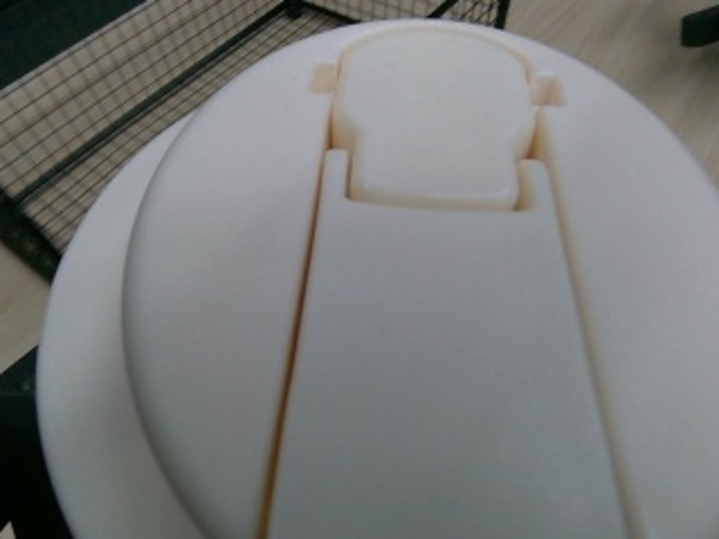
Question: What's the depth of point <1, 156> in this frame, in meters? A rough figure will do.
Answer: 0.36 meters.

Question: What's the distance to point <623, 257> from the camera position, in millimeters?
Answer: It's roughly 63 millimeters from the lens.

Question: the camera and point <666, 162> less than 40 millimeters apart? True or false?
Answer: False.

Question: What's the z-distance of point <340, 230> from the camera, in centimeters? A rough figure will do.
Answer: Around 6 centimeters.

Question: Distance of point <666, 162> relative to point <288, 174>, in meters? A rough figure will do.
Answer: Somewhere around 0.05 meters.

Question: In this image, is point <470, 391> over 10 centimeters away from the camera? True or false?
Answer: False.

